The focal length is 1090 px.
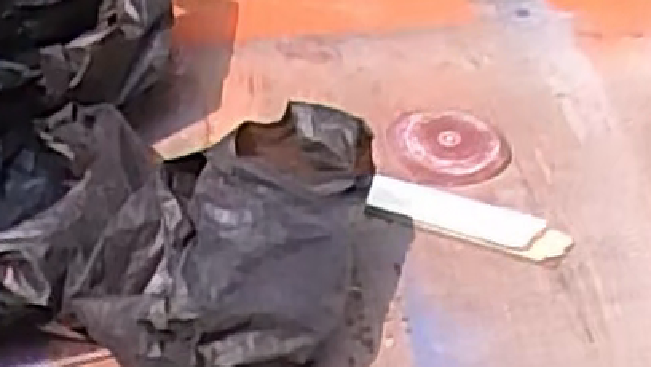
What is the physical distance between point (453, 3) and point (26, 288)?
21.88 inches

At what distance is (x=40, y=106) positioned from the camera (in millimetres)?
772

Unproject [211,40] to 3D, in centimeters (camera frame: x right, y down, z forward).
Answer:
(-9.7, -12.2, 92.4)

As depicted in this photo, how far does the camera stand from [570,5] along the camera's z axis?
1.027m

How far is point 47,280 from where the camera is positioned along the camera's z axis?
625 millimetres

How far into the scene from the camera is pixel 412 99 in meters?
0.928

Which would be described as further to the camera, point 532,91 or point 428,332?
point 532,91

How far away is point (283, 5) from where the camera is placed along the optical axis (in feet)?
3.298

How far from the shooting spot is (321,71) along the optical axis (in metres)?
0.929

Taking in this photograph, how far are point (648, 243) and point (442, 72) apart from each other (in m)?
0.243

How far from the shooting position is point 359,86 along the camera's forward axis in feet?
3.028

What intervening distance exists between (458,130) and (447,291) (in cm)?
17.2

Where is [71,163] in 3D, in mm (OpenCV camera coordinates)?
(-182, -14, 770)

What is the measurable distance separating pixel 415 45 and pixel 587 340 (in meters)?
0.328

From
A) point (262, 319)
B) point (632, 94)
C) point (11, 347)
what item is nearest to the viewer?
point (262, 319)

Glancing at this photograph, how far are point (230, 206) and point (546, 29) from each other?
0.481m

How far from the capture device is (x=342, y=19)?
3.319 feet

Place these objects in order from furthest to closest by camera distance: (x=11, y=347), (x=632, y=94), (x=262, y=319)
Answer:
1. (x=632, y=94)
2. (x=11, y=347)
3. (x=262, y=319)

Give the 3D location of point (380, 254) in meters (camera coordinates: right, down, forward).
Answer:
(0.038, 0.049, 0.757)

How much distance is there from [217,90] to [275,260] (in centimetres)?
33.4

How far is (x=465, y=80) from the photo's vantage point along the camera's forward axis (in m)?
0.930

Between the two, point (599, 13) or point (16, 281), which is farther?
point (599, 13)
